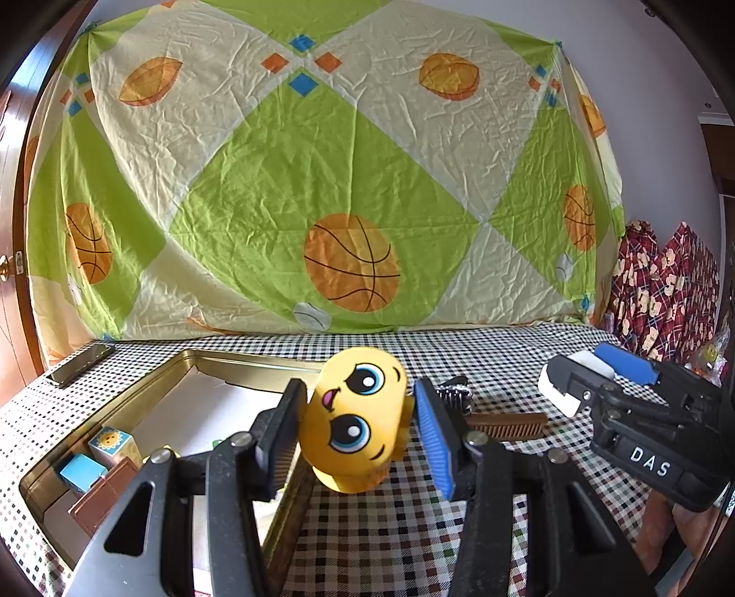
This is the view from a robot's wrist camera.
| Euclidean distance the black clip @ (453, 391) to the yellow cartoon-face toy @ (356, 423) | 6.9 inches |
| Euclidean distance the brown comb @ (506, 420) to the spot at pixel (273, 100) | 20.7 inches |
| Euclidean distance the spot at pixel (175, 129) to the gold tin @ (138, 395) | 15.9 inches |
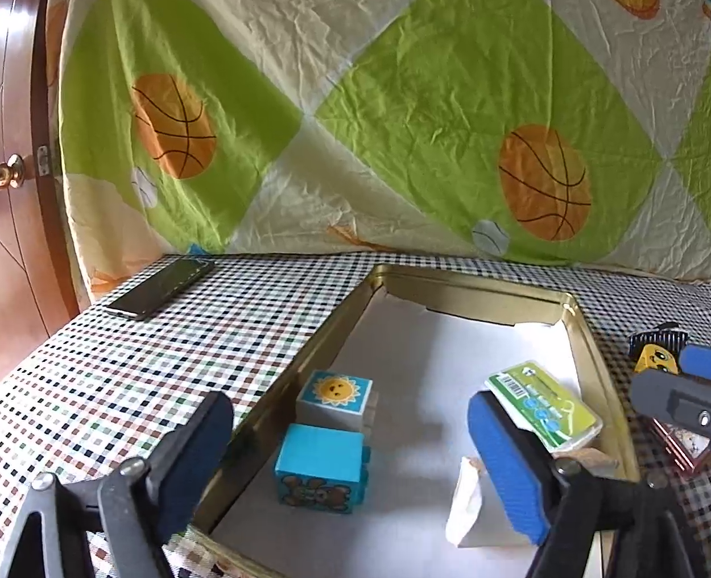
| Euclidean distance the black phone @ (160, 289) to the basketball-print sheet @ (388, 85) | 14.6 inches |
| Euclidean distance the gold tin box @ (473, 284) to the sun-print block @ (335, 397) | 7.5 inches |
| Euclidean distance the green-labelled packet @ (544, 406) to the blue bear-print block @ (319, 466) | 5.4 inches |
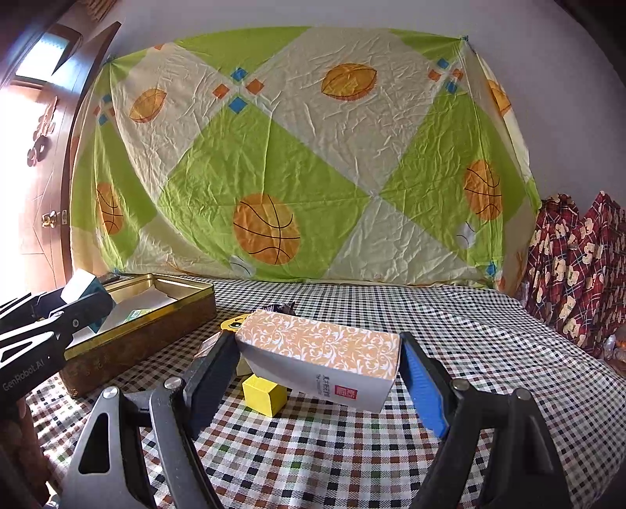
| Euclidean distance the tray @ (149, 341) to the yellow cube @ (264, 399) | 6.7 inches |
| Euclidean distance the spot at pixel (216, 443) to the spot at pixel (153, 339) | 6.5 inches |
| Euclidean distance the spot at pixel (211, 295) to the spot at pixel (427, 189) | 19.7 inches |
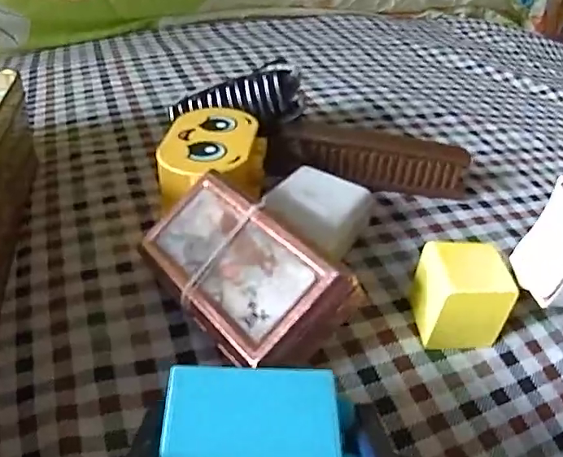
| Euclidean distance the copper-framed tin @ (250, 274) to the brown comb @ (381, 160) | 4.4 inches |
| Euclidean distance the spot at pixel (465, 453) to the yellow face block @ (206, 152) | 5.8 inches |
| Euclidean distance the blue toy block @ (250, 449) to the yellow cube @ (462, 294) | 3.5 inches |
